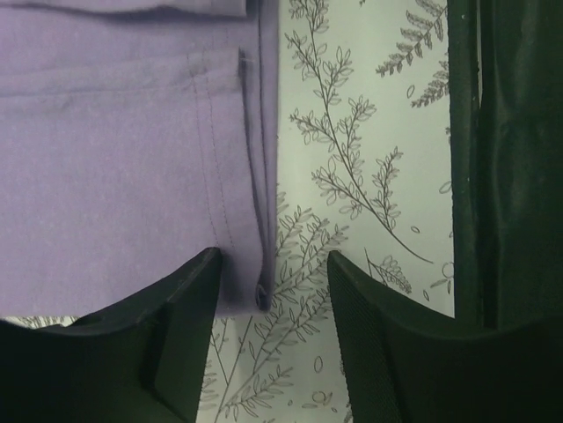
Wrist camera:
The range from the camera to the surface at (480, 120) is 0.142 m.
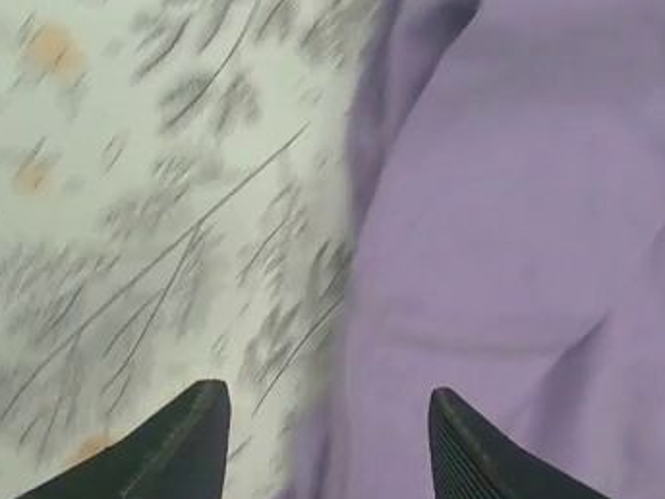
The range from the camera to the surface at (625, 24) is 0.244 m.
